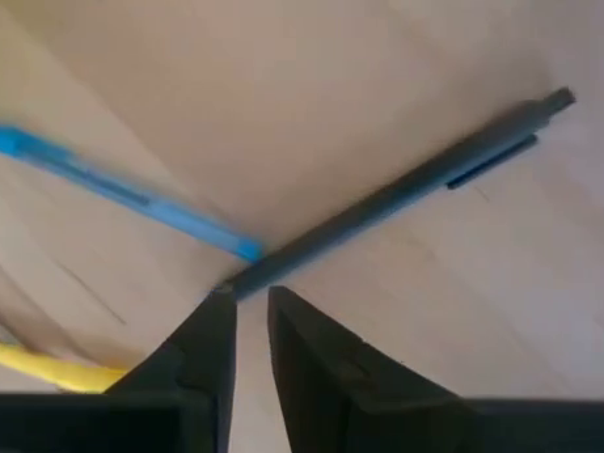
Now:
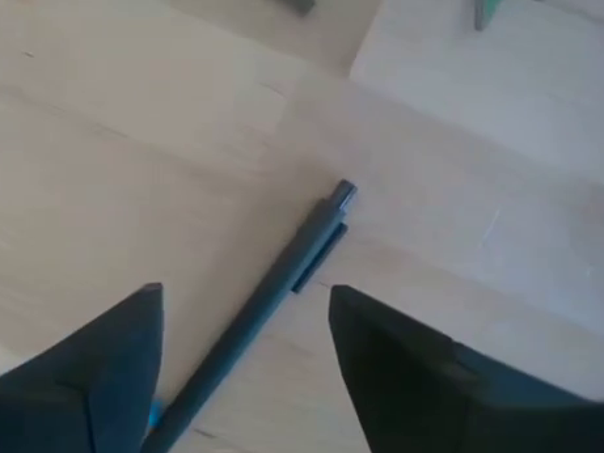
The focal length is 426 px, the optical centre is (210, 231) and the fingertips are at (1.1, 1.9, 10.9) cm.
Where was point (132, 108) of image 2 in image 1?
out of view
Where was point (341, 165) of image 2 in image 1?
[567, 73]
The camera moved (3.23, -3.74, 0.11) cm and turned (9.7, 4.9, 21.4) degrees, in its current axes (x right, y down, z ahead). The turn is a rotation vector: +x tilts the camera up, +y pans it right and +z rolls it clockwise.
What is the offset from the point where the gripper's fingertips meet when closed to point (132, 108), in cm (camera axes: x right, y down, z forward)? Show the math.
In image 1: out of view, so can't triangulate
Estimated depth ≈ 14.7 cm
Right of the camera = (x - centre x) · depth / focal length = (132 - 210) · 14.7 / 426 = -2.7 cm
Down from the camera = (y - centre y) · depth / focal length = (108 - 231) · 14.7 / 426 = -4.2 cm
From the fingertips = (right, down, depth) - fingertips = (-2.7, -4.2, 14.7) - (1.1, 1.9, 10.9) = (-3.8, -6.1, 3.8) cm
Would the fingertips close on that exact spot? no
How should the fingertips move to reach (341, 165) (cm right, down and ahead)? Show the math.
In image 1: (567, 73)
Lens distortion: small
Without the rotation = (567, 73) rotated by (-9.7, -4.9, -21.4) degrees = (431, 59)
Disparity in y = 59 - 165 = -106 px
Pixels from centre = 59 - 231 = -172 px
Depth = (focal length · move down - pixels from centre · move ahead) / disparity = (426 · (-3.74) - (-172) · 0.11) / (-106) = (-1593.24 - (-18.92)) / (-106) = -1574.32 / (-106) = 14.9 cm
Right of the camera = (x - centre x) · depth / focal length = (341 - 210) · 14.9 / 426 = 4.6 cm
Down from the camera = (y - centre y) · depth / focal length = (165 - 231) · 14.9 / 426 = -2.3 cm
From the fingertips = (right, down, depth) - fingertips = (4.6, -2.3, 14.9) - (1.1, 1.9, 10.9) = (3.5, -4.2, 4.0) cm
Would the fingertips close on that exact spot? no
